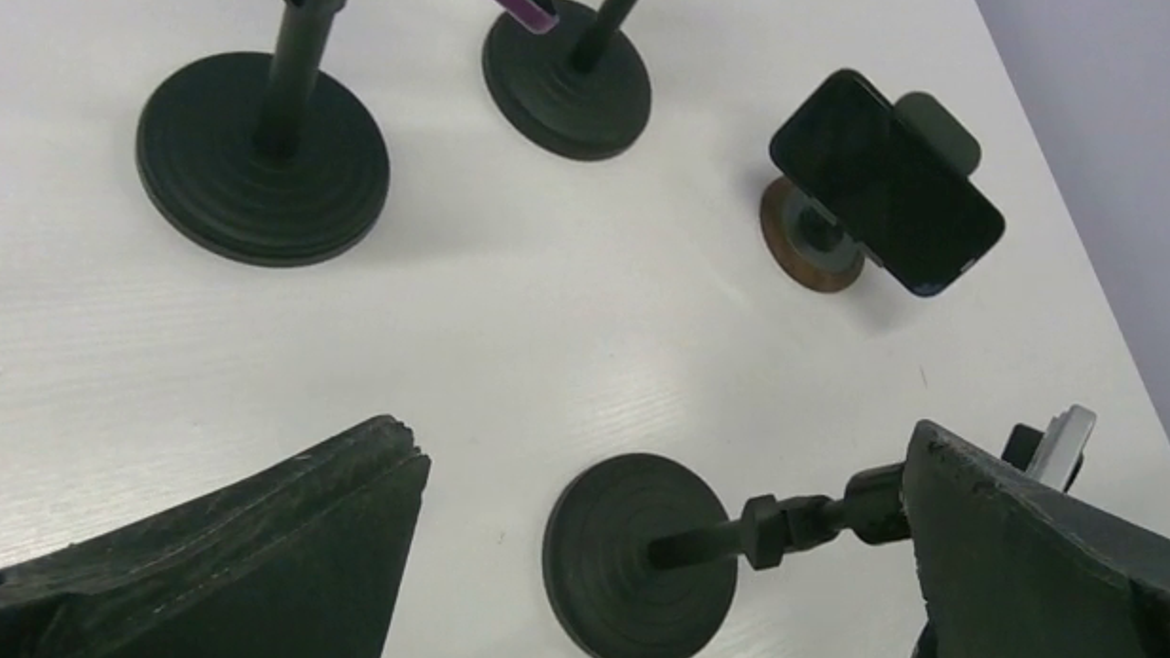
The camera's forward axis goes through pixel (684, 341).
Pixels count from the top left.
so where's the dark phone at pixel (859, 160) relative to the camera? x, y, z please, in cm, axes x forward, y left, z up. 51.1, -10.9, 11.3
